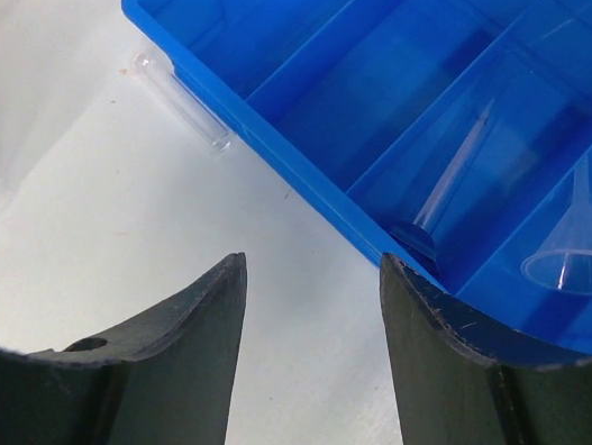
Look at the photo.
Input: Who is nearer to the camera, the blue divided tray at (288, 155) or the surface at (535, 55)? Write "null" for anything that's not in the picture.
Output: The blue divided tray at (288, 155).
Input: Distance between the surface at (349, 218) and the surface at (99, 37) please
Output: 259 millimetres.
